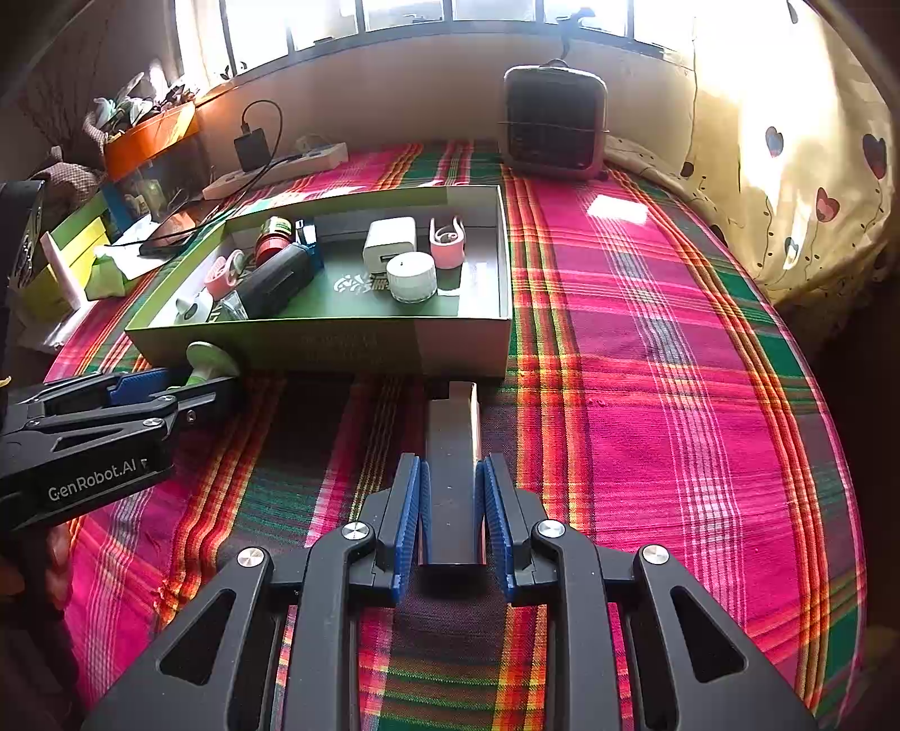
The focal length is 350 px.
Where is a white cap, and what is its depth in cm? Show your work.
Position in the image: (410, 273)
Edge pixels: (388, 280), (435, 273)
Size in the image = sqrt((435 - 388)^2 + (280 - 273)^2) = 48 px
True size: about 2.6 cm
Distance = focal length * true size / size in the image = 350 * 2.6 / 48 = 19.0 cm
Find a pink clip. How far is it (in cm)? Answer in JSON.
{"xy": [448, 242], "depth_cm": 21.2}
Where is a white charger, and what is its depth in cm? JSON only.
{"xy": [392, 237], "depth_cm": 20.1}
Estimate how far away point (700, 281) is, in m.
0.200
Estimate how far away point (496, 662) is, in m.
0.083
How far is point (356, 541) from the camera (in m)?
0.074
